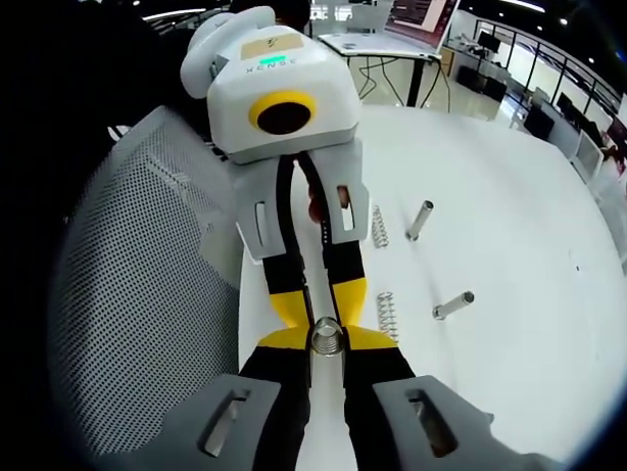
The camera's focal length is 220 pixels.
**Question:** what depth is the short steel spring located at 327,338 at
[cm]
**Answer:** 11.6cm

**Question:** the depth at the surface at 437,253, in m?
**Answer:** 0.223m

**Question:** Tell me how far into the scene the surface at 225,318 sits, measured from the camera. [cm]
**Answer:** 22.1cm

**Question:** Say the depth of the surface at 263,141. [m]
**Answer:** 0.098m

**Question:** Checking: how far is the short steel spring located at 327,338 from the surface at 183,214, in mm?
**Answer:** 190mm

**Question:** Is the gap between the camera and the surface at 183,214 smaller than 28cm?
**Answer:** Yes

